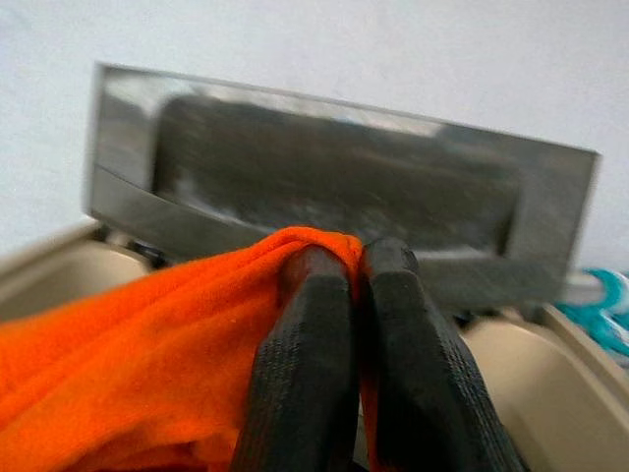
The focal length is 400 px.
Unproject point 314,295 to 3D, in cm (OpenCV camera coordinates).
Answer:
(0.0, 1.1, 6.9)

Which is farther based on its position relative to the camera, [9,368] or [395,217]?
[395,217]

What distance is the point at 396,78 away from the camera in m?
0.476

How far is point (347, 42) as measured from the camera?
47.0 cm

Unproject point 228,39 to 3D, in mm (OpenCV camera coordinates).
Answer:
(-101, -226, 462)

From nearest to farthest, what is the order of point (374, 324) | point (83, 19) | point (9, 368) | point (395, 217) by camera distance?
1. point (374, 324)
2. point (9, 368)
3. point (395, 217)
4. point (83, 19)

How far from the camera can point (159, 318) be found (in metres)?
0.086

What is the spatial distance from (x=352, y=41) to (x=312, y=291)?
467 millimetres

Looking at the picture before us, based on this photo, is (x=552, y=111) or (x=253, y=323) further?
(x=552, y=111)

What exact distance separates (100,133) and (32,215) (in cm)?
26.6

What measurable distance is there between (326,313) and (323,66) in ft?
1.517

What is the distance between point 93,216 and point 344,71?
32.2 centimetres

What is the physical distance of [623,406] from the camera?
267 mm

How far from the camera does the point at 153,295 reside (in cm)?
9.5

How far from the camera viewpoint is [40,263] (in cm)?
29.5

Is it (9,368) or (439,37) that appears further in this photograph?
(439,37)

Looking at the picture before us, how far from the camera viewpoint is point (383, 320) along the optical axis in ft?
0.212

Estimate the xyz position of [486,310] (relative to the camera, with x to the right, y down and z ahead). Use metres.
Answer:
(0.146, 0.066, 0.337)

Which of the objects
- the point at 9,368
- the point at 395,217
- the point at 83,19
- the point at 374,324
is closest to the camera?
the point at 374,324

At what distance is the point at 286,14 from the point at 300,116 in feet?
0.725

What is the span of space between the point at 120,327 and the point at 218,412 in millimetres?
31

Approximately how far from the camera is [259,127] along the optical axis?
31.8 centimetres

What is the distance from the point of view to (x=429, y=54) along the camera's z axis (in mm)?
468
